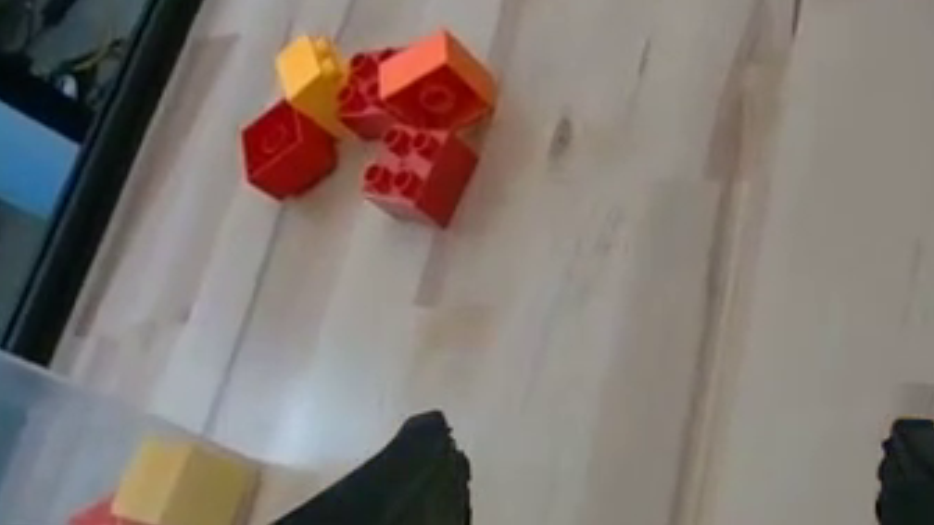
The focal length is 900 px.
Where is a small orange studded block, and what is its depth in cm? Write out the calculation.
Pixel: (440, 93)
Endpoints: (395, 113), (478, 63)
Apparent size = √((478 − 395)² + (113 − 63)²) = 97 px
True size ≈ 3.7 cm
Distance from the camera = focal length × true size / apparent size = 900 × 3.7 / 97 = 34.3 cm
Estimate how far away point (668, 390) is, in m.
0.270
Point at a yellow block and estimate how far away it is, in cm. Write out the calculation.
Pixel: (187, 484)
Endpoints: (129, 470), (243, 505)
Apparent size = √((243 − 129)² + (505 − 470)²) = 119 px
True size ≈ 4.1 cm
Distance from the camera = focal length × true size / apparent size = 900 × 4.1 / 119 = 31.0 cm
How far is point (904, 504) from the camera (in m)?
0.096
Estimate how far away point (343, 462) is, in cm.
32.2
